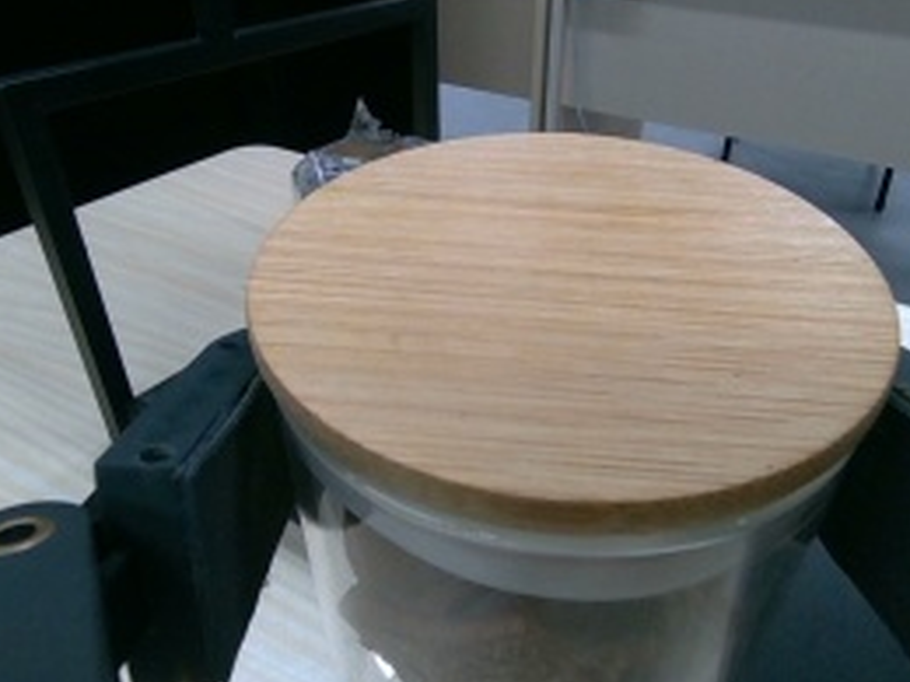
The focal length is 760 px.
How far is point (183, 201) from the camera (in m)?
0.489
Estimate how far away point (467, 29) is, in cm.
172.3
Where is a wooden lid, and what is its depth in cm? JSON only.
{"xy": [575, 327], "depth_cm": 6.3}
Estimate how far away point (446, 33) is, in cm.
175.7
